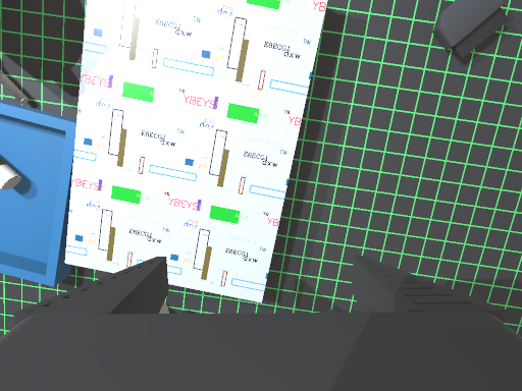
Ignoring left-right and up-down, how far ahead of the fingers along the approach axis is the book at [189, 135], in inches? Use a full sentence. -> Projected onto the approach axis, the distance from the fingertips to the book at [189, 135] comes to 3.5 in.
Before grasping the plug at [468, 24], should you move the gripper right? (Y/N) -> Y
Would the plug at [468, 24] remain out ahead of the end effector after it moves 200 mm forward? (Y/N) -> N
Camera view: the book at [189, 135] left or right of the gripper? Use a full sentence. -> The book at [189, 135] is positioned to the gripper's left.
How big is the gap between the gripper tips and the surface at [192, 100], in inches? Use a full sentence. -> The distance separating the surface at [192, 100] from the fingertips is 4.8 in.
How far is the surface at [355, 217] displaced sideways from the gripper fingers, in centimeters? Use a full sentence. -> To be in line with the surface at [355, 217], the fingertips should slide 7.0 cm right.
